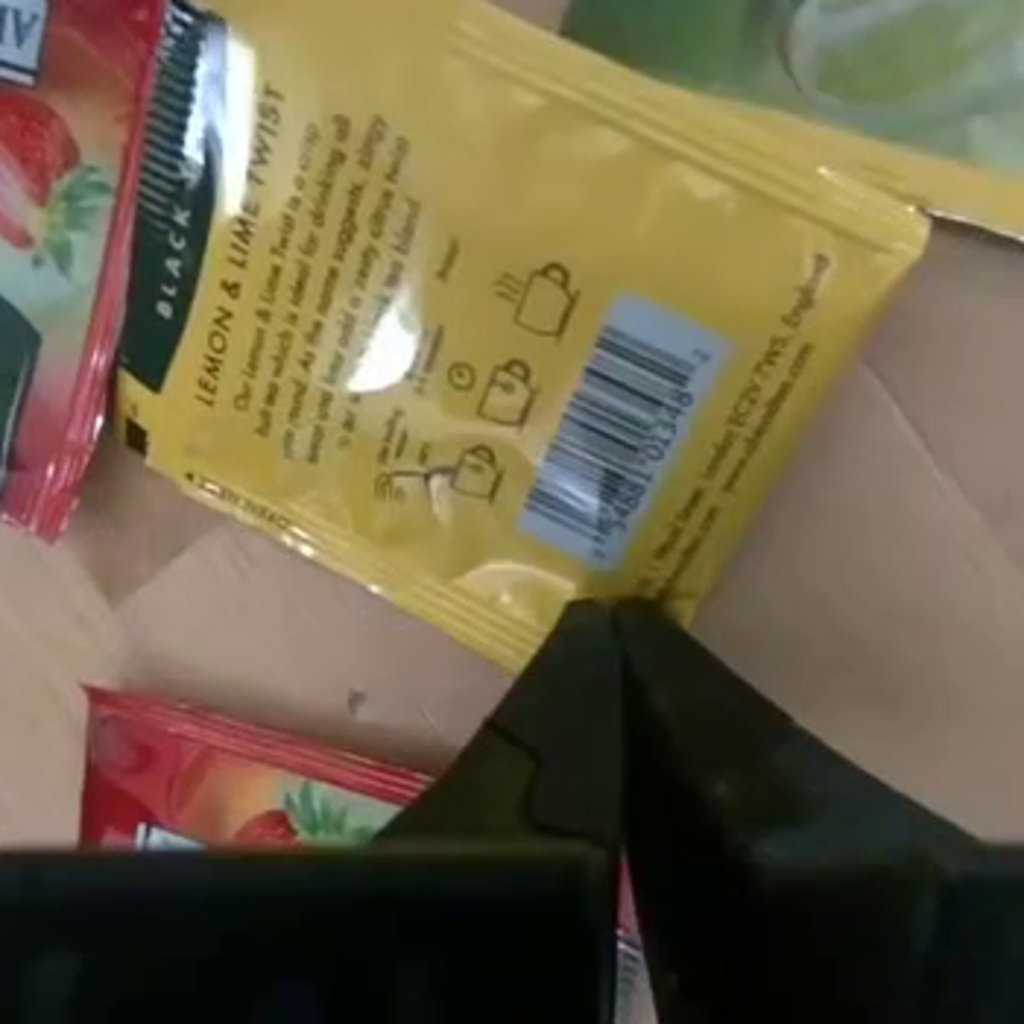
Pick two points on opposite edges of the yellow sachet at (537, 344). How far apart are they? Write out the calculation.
Physical size ≈ 7.1 cm
Edge pixels: (150, 133), (774, 474)
Size in pixels = √((774 − 150)² + (474 − 133)²) = 711 px
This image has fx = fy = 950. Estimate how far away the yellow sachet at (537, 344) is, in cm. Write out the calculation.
Distance from the camera = focal length × physical size ÷ size in pixels = 950 × 7.1 ÷ 711 = 9.5 cm
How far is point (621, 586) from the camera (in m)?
0.097
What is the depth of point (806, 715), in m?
0.097
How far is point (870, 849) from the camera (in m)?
0.058
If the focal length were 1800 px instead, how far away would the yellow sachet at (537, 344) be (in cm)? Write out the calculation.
Distance from the camera = focal length × physical size ÷ size in pixels = 1800 × 7.1 ÷ 711 = 18.0 cm
